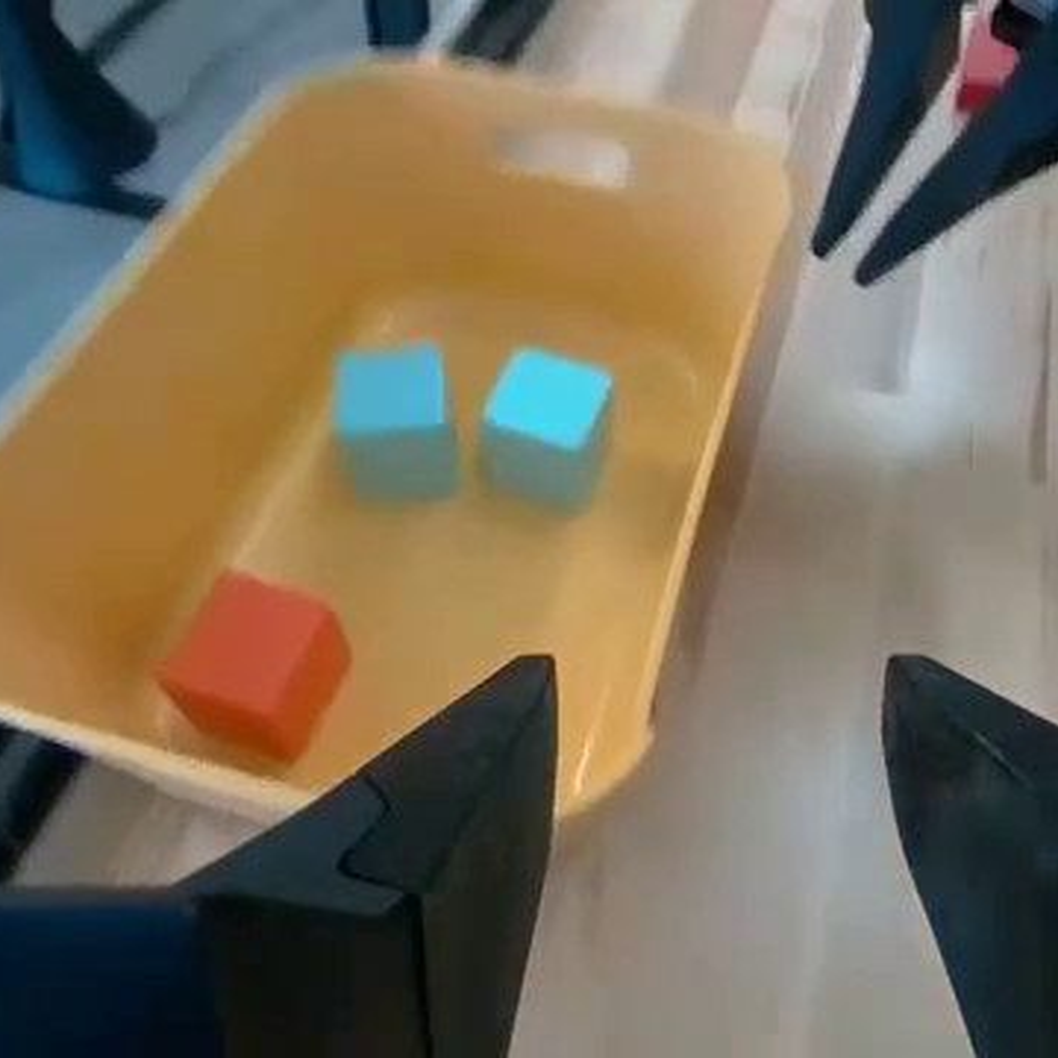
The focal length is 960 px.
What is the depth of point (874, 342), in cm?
32.9
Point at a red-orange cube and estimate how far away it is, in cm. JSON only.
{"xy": [251, 659], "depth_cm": 22.0}
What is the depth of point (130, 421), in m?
0.223
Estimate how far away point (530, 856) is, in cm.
8.8
